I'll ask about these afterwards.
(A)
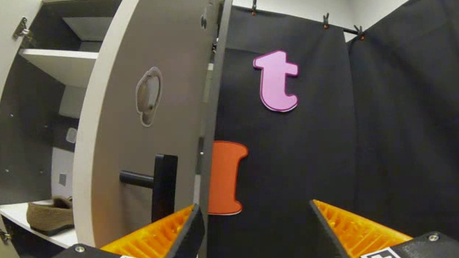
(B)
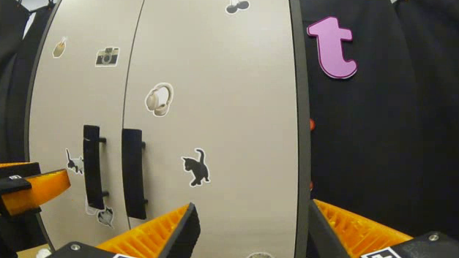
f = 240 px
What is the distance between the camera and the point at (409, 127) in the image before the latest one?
0.616 meters.
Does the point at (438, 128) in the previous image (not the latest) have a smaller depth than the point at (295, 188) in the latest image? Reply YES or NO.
NO.
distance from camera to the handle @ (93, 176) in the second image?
0.298 meters.
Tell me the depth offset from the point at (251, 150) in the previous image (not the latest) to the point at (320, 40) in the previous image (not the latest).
0.128 meters.
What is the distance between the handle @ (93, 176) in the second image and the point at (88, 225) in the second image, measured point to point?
0.140 meters.
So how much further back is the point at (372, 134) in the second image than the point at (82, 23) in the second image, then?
0.350 meters.
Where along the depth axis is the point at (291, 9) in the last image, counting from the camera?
0.314 meters.
